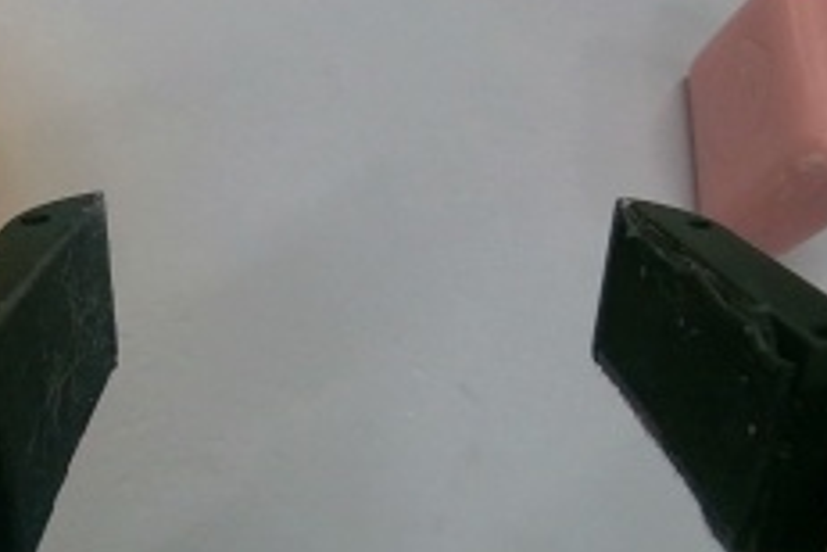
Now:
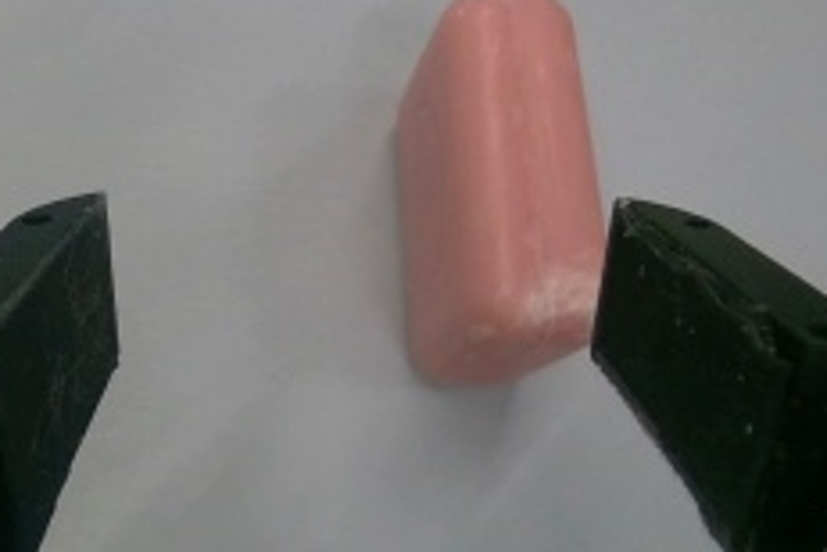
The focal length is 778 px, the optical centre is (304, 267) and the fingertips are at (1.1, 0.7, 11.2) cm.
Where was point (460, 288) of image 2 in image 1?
[789, 136]
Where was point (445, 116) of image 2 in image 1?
[773, 38]
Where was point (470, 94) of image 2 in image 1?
[798, 22]
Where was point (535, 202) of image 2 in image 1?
out of view
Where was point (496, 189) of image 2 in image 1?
[823, 75]
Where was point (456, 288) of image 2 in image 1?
[785, 135]
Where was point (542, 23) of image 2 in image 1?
out of view
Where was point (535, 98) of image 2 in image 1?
out of view
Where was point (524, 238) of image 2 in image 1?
out of view
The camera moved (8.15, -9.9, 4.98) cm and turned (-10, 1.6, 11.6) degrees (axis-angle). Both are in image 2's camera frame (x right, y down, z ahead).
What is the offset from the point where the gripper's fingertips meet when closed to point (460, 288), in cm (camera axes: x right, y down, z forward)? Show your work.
Same point in image 1: (789, 136)
Lens distortion: small
Without the rotation = (789, 136) rotated by (10, -1.6, -11.6) degrees = (735, -104)
Shift in y = -104 − 288 = -392 px
Pixels from centre = -104 − 267 = -371 px
Depth = (focal length × move down − pixels from centre × move ahead) ÷ shift = (778 × (-9.9) − (-371) × 4.98) ÷ (-392) = (-7702.2 − (-1847.58)) ÷ (-392) = -5854.62 ÷ (-392) = 14.9 cm
Right of the camera = (x − centre x) × depth ÷ focal length = (460 − 304) × 14.9 ÷ 778 = 3.0 cm
Down from the camera = (y − centre y) × depth ÷ focal length = (288 − 267) × 14.9 ÷ 778 = 0.4 cm
Offset = (right, down, depth) − fingertips = (3.0, 0.4, 14.9) − (1.1, 0.7, 11.2) = (1.9, -0.3, 3.7) cm
Between the fingers? no
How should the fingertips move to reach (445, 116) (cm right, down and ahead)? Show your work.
Same point in image 1: (773, 38)
Lens distortion: small
Without the rotation = (773, 38) rotated by (10, -1.6, -11.6) degrees = (708, -210)
Shift in y = -210 − 116 = -326 px
Pixels from centre = -210 − 267 = -477 px
Depth = (focal length × move down − pixels from centre × move ahead) ÷ shift = (778 × (-9.9) − (-477) × 4.98) ÷ (-326) = (-7702.2 − (-2375.46)) ÷ (-326) = -5326.74 ÷ (-326) = 16.3 cm
Right of the camera = (x − centre x) × depth ÷ focal length = (445 − 304) × 16.3 ÷ 778 = 3.0 cm
Down from the camera = (y − centre y) × depth ÷ focal length = (116 − 267) × 16.3 ÷ 778 = -3.2 cm
Offset = (right, down, depth) − fingertips = (3.0, -3.2, 16.3) − (1.1, 0.7, 11.2) = (1.9, -3.9, 5.1) cm
Between the fingers? no
